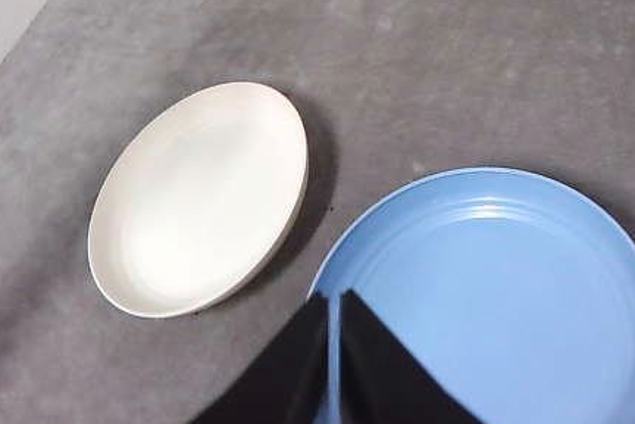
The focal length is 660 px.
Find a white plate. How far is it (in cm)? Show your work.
Location: (202, 199)
Edge pixels: (104, 297), (294, 106)
Span in pixels = √((294 − 104)² + (297 − 106)²) = 269 px
True span ≈ 19.8 cm
Distance = focal length × true span / span in pixels = 660 × 19.8 / 269 = 48.6 cm
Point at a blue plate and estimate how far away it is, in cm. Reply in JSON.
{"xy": [503, 318], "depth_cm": 36.9}
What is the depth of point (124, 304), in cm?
47.4
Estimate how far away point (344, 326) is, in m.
0.106
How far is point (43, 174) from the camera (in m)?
0.653
